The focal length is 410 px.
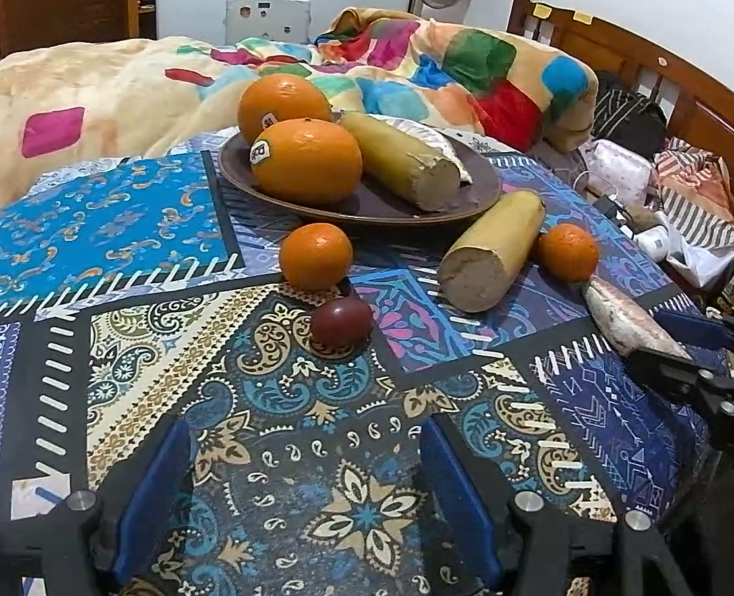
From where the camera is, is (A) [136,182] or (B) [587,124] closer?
(A) [136,182]

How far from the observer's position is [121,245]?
0.625 feet

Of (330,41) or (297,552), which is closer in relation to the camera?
(297,552)

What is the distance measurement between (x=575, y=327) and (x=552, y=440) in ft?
0.25

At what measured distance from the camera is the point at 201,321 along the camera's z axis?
0.16m

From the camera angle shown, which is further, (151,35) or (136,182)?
(151,35)

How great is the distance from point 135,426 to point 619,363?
225mm

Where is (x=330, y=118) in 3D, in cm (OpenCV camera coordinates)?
(-2.2, -12.3, 25.8)

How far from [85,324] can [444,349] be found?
6.31 inches

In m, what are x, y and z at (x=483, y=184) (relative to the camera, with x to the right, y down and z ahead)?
(0.084, -0.080, 0.270)

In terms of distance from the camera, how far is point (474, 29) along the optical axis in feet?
2.27

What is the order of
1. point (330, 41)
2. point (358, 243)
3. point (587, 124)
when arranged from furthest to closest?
point (330, 41) → point (587, 124) → point (358, 243)

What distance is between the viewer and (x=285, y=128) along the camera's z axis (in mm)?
201

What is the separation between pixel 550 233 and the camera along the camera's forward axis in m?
0.22

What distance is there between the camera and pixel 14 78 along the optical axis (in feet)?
1.27

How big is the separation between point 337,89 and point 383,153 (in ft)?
1.30

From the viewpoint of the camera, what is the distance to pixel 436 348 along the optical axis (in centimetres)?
17.2

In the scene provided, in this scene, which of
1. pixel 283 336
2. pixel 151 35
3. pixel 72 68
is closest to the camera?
pixel 283 336

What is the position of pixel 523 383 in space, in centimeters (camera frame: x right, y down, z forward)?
(6.8, 3.6, 16.3)

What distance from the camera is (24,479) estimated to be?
92 mm

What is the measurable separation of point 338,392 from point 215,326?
60 mm

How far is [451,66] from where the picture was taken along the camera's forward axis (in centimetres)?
73.4

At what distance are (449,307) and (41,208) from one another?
0.877 feet
